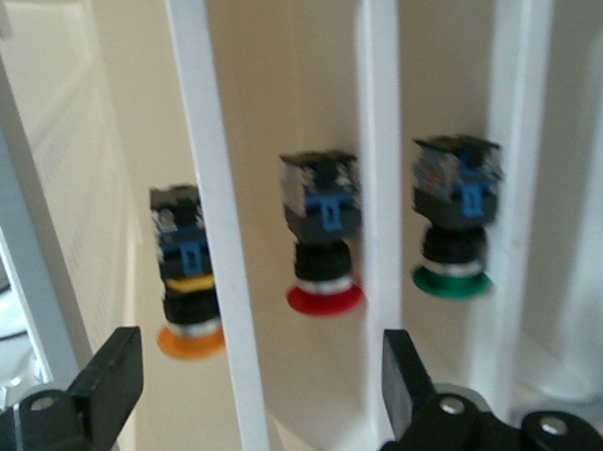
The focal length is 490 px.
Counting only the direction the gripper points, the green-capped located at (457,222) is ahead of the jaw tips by 73 millimetres.
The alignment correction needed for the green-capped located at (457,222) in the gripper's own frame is 89 millimetres right and 34 millimetres up.
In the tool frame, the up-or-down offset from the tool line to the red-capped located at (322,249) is 21 millimetres up.
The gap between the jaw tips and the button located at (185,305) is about 67 millimetres.
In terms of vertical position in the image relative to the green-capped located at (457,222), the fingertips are further down.
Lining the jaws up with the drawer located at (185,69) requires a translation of 23 millimetres left and 96 millimetres up.
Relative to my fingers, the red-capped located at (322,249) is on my right.
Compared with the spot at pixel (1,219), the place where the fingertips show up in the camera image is lower.
